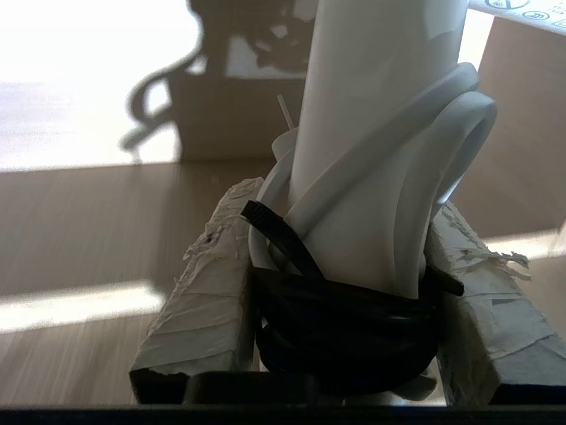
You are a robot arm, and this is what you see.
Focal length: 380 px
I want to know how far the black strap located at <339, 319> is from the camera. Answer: 8.5 cm, roughly.
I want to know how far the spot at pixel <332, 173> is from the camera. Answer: 8.7 cm, roughly.
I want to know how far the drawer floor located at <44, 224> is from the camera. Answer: 22.4 cm, roughly.
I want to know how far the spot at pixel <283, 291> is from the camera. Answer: 8.6 cm, roughly.
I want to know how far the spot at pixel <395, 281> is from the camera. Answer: 9.0 cm, roughly.
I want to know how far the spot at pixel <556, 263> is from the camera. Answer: 21.6 cm, roughly.
